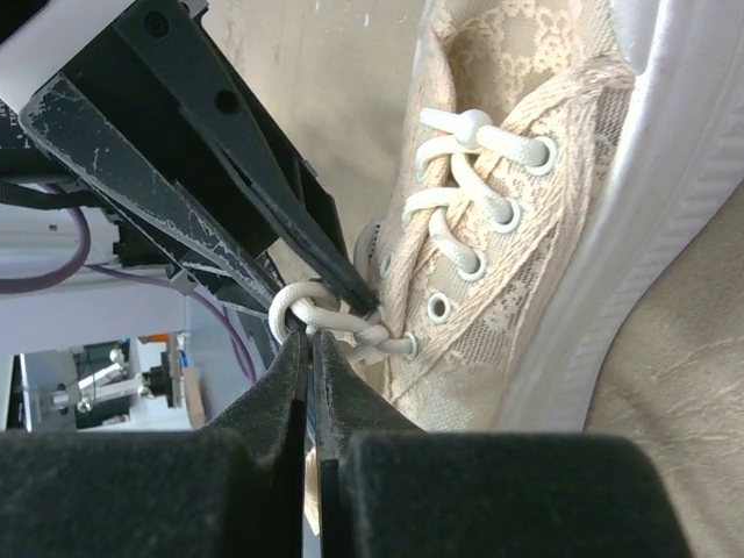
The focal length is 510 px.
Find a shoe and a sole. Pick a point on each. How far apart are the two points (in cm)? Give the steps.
Shoe: pixel (582, 144), depth ≈ 10.9 cm
Sole: pixel (719, 80), depth ≈ 10.0 cm
Difference across the image ≈ 2.5 cm
Depth difference = 10.9 − 10.0 = 0.9 cm
Straight-line distance = √(difference across the image² + depth difference²) = √(2.5² + 0.9²) = 2.7 cm
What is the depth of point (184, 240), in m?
0.163
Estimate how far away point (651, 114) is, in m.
0.101
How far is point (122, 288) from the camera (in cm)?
109.4
